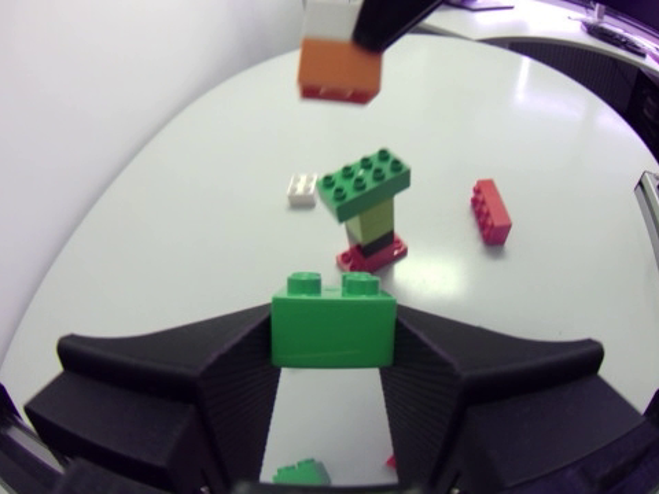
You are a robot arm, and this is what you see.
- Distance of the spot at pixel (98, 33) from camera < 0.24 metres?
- No
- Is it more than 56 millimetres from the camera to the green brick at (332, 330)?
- Yes
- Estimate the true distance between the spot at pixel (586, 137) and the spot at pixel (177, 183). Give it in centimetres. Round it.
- 66 centimetres
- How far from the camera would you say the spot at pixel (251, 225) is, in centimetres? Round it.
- 35 centimetres
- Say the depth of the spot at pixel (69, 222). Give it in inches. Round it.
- 17 inches
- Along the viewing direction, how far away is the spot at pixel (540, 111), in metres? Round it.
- 0.40 metres
